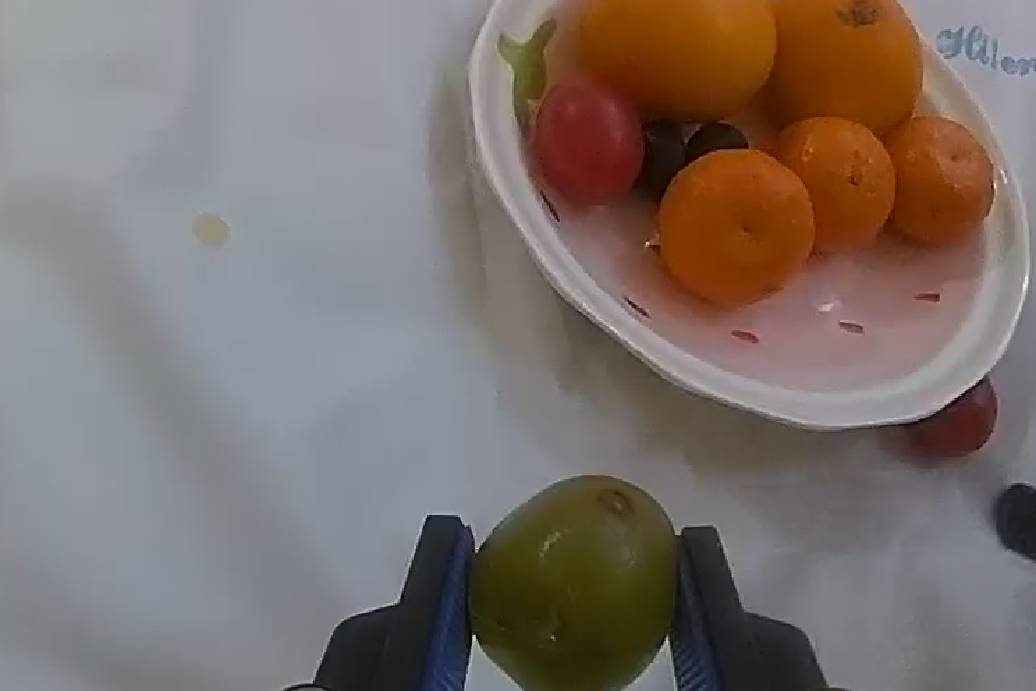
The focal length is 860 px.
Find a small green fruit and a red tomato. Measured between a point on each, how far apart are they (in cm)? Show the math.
Small green fruit: pixel (573, 584), depth ≈ 10.6 cm
Red tomato: pixel (588, 144), depth ≈ 23.9 cm
Offset across the image ≈ 8.5 cm
Depth offset = 23.9 - 10.6 = 13.3 cm
Total distance = √(offset across the image² + depth offset²) = √(8.5² + 13.3²) = 15.8 cm
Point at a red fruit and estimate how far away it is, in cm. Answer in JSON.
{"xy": [960, 426], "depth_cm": 24.4}
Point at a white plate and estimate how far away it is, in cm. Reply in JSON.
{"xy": [890, 333], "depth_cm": 26.5}
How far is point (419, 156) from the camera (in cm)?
24.0
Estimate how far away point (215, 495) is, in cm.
18.4
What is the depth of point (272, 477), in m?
0.19
